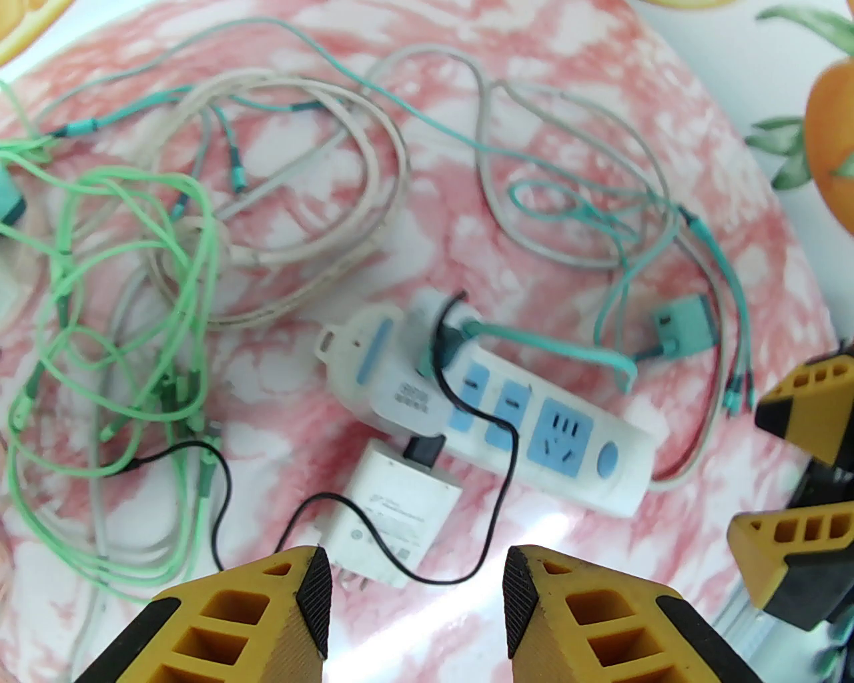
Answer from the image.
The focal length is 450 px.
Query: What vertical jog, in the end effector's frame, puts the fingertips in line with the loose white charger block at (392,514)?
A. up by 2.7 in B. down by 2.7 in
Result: B
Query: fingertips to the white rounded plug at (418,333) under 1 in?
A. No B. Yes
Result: A
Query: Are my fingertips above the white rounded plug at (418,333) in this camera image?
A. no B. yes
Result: A
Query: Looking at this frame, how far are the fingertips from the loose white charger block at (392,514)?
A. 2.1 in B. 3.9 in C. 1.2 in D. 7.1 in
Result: B
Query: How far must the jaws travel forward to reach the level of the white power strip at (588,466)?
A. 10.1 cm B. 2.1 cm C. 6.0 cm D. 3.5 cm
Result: A
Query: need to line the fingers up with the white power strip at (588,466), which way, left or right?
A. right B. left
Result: A
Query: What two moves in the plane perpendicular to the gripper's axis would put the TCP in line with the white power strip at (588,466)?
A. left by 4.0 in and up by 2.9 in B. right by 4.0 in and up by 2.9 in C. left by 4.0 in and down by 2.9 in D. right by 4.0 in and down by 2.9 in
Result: D
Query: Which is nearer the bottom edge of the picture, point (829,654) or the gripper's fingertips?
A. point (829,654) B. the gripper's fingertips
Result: A
